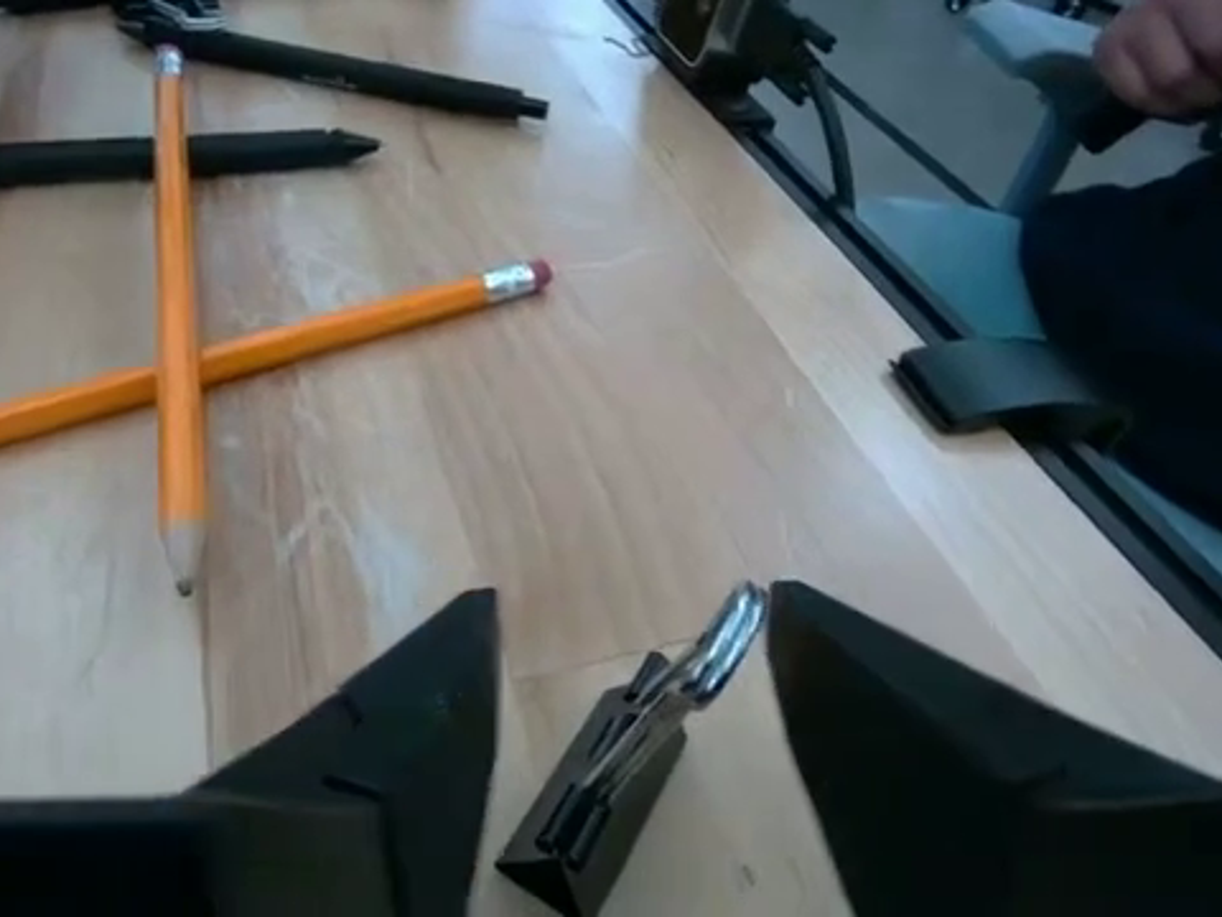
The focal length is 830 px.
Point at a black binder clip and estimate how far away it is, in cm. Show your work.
Pixel: (627, 762)
Edge pixels: (593, 709), (678, 760)
Apparent size = √((678 - 593)² + (760 - 709)²) = 99 px
Real size ≈ 1.5 cm
Depth = focal length × real size / apparent size = 830 × 1.5 / 99 = 12.6 cm
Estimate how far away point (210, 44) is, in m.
0.266
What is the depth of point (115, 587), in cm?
13.5
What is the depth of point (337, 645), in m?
0.133
